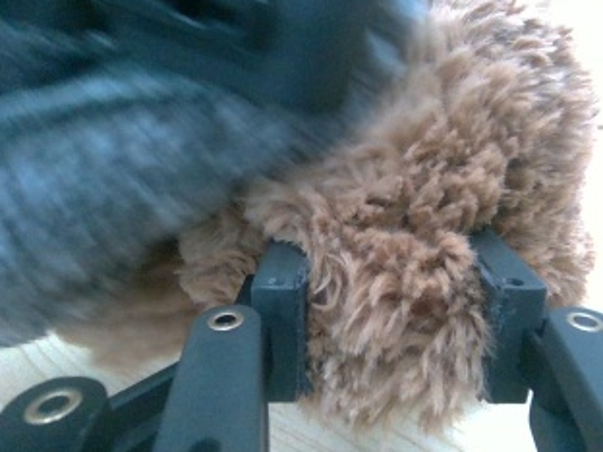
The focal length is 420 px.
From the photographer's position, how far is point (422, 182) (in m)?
0.077

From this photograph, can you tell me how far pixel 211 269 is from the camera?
0.093 meters

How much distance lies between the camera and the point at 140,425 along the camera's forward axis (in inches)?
2.53

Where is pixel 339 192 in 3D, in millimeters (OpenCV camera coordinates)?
(7, -6, 80)

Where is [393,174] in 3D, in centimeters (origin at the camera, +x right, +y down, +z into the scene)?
(1.7, -1.0, 7.7)

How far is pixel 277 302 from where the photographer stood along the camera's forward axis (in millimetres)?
74

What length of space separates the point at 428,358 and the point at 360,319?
15 millimetres

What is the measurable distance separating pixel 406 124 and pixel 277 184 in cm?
2.7

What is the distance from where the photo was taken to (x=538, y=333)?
0.229 feet

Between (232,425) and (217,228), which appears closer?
(232,425)

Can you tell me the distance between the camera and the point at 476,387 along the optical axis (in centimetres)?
7.7

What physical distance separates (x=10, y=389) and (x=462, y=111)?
22.4 centimetres

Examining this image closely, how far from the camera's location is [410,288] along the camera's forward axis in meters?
0.075

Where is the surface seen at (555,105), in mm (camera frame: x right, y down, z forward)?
(47, -22, 73)

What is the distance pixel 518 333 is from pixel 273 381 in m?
0.045

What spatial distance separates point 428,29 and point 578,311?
2.24 inches

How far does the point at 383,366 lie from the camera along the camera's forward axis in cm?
8.0

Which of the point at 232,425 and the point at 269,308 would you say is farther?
the point at 269,308

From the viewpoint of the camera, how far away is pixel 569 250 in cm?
8.5

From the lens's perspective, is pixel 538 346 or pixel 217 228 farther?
pixel 217 228

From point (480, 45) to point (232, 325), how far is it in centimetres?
6.6
